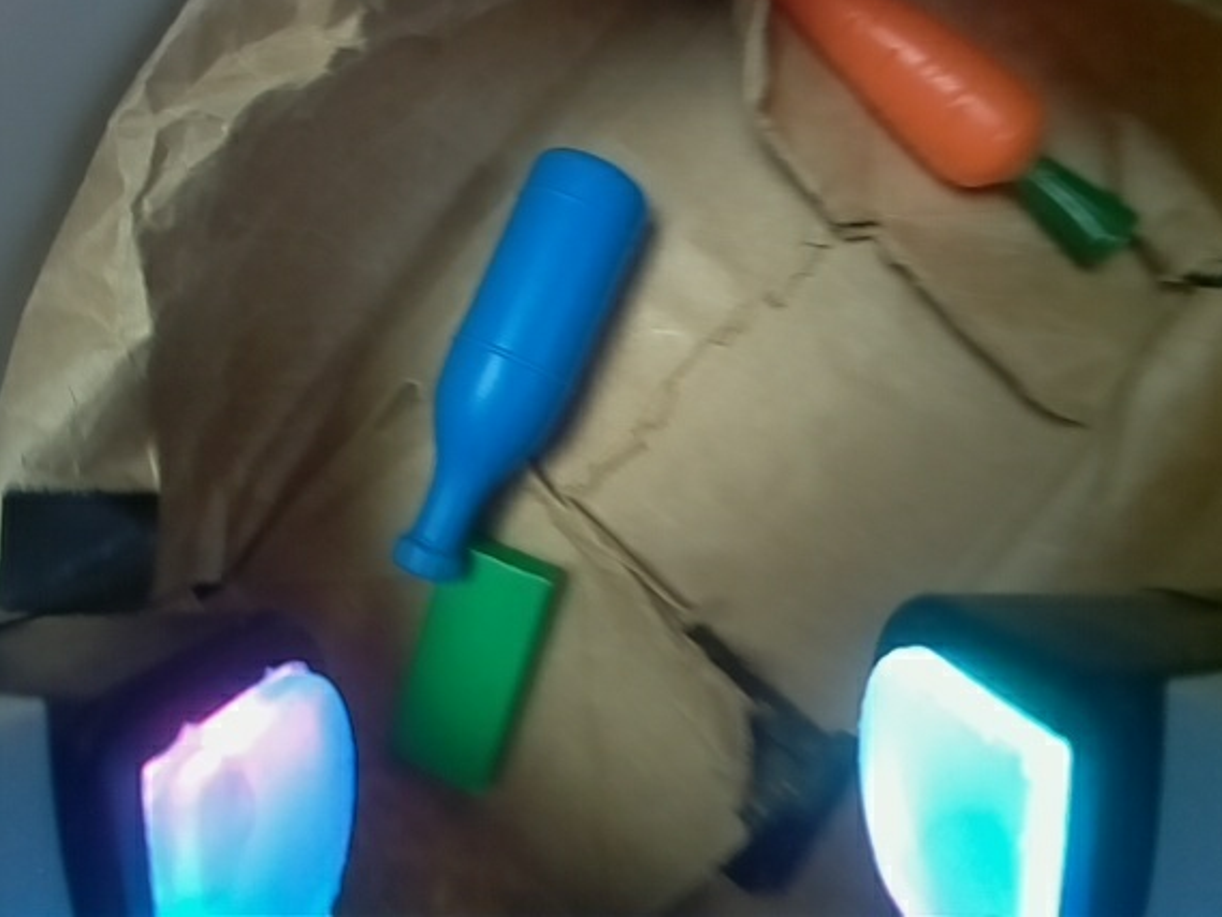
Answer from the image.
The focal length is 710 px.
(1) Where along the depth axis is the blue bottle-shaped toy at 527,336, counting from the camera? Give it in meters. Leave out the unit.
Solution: 0.173
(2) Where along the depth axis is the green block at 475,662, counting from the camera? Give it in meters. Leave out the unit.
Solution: 0.185
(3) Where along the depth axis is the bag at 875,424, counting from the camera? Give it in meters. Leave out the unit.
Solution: 0.189
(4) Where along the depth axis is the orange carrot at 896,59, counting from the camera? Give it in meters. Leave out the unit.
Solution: 0.175
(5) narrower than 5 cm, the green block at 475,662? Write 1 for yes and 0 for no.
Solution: 1
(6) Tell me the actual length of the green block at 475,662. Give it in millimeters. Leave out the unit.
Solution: 65
